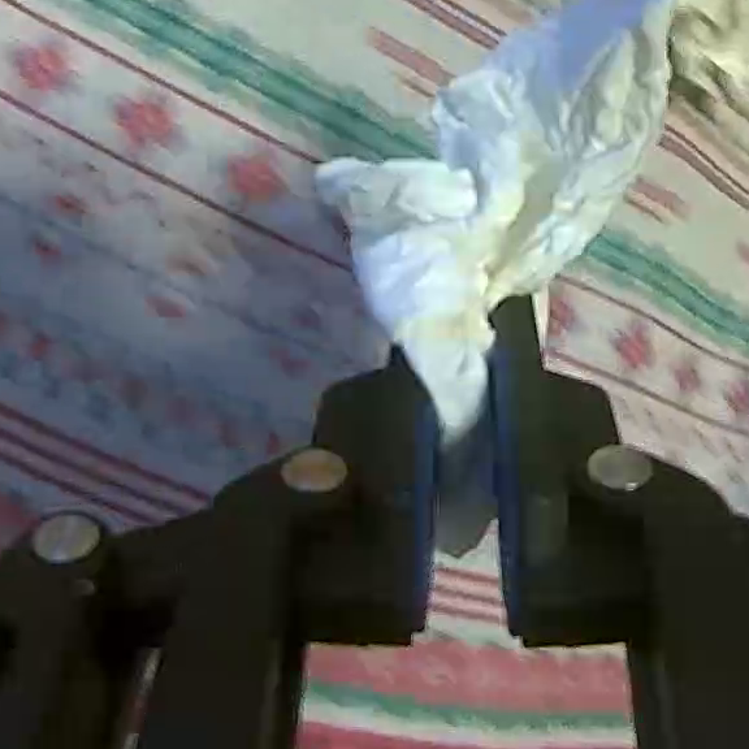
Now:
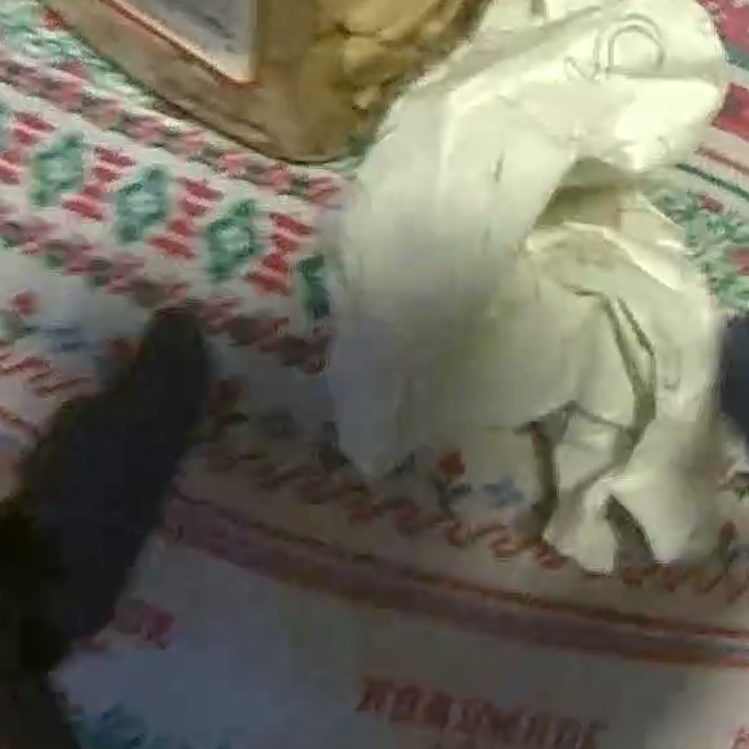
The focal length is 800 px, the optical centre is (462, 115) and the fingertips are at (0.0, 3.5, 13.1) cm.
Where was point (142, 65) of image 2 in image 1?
out of view
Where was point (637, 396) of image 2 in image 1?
[729, 16]
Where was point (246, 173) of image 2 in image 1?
out of view
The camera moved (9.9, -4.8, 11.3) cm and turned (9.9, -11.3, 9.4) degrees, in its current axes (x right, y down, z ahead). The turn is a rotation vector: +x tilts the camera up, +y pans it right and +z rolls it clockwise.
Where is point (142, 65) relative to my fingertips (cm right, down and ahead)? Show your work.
Match in image 1: out of view, so can't triangulate
Depth ≈ 13.7 cm
Right of the camera ≈ -5.8 cm
Down from the camera ≈ -0.9 cm
From the fingertips = (right, down, depth) - fingertips = (-5.8, -0.9, 13.7) - (0.0, 3.5, 13.1) = (-5.8, -4.4, 0.6) cm
Between the fingers? no
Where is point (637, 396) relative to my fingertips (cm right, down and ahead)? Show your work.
Match in image 1: (729, 16)
Lens distortion: too large to triangulate
Depth ≈ 10.5 cm
Right of the camera ≈ 2.5 cm
Down from the camera ≈ 3.9 cm
From the fingertips = (right, down, depth) - fingertips = (2.5, 3.9, 10.5) - (0.0, 3.5, 13.1) = (2.5, 0.4, -2.6) cm
Between the fingers? maybe
